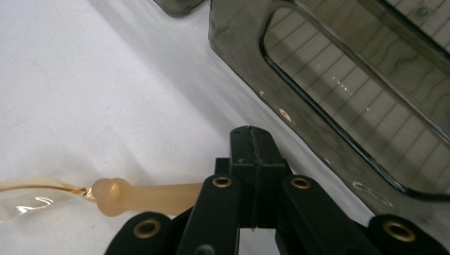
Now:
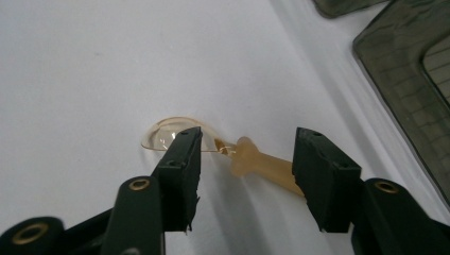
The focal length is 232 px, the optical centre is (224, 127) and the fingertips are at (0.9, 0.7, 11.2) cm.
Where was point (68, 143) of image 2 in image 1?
out of view
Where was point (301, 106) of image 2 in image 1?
[171, 137]
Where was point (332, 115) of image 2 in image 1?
[210, 134]
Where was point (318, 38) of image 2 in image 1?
[174, 45]
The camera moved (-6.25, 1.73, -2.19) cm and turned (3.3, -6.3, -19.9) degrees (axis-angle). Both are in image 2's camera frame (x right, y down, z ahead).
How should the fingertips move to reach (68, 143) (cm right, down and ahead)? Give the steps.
Match in image 1: out of view, so can't triangulate
Depth by eye ≈ 12.4 cm
Right of the camera ≈ -8.5 cm
Down from the camera ≈ 0.9 cm
From the fingertips = (right, down, depth) - fingertips = (-8.5, 0.9, 12.4) - (0.9, 0.7, 11.2) = (-9.4, 0.2, 1.2) cm
Between the fingers? no
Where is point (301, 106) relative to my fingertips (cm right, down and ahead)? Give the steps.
Match in image 1: (171, 137)
Lens distortion: small
Without the rotation = (171, 137) rotated by (-3.3, 6.3, 19.9) degrees = (194, 136)
Parallax in x = 194 - 301 = -107 px
Pixels from centre = 194 - 224 = -30 px
Depth = (focal length × move right - pixels from centre × move ahead) / parallax = (232 × (-6.25) - (-30) × (-2.19)) / (-107) = (-1450 - 65.7) / (-107) = -1515.7 / (-107) = 14.2 cm
Right of the camera = (x - centre x) × depth / focal length = (301 - 224) × 14.2 / 232 = 4.7 cm
Down from the camera = (y - centre y) × depth / focal length = (106 - 127) × 14.2 / 232 = -1.3 cm
From the fingertips = (right, down, depth) - fingertips = (4.7, -1.3, 14.2) - (0.9, 0.7, 11.2) = (3.8, -2.0, 3.0) cm
Between the fingers? no
